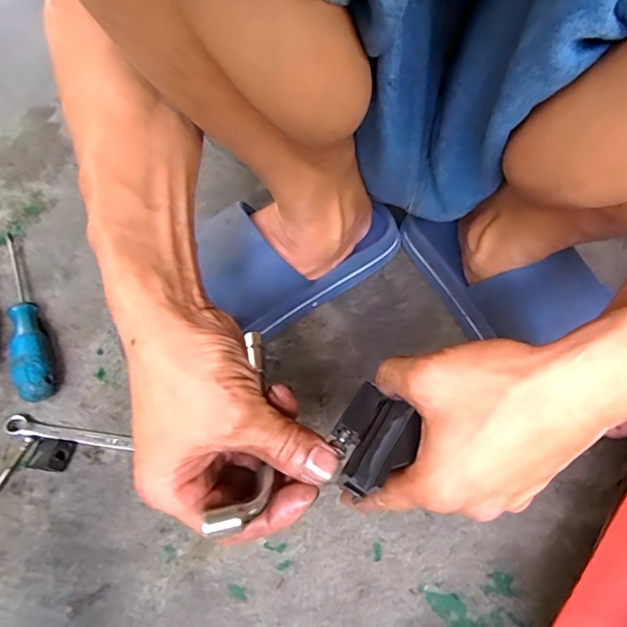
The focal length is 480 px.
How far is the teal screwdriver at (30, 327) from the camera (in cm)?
42.9
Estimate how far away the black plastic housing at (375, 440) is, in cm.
25.8
